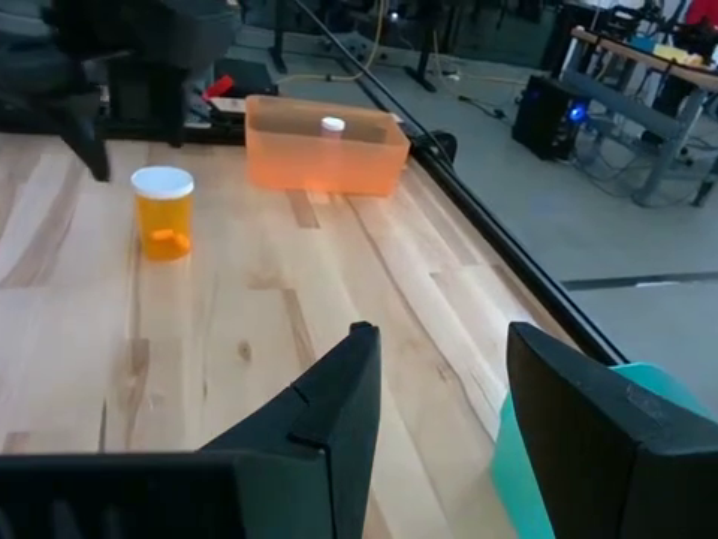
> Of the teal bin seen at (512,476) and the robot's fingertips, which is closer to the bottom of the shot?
The teal bin seen at (512,476) is nearer the bottom of the shot than the robot's fingertips.
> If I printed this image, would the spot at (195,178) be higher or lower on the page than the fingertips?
The spot at (195,178) is higher in the image.
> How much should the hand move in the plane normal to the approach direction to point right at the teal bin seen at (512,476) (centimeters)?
Shift 4.8 centimeters right and 15.1 centimeters down.
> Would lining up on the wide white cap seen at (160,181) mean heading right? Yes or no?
no
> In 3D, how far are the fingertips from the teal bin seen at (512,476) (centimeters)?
Roughly 19.7 centimeters.
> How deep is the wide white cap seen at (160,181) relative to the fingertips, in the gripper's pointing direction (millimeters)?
287 millimeters more.
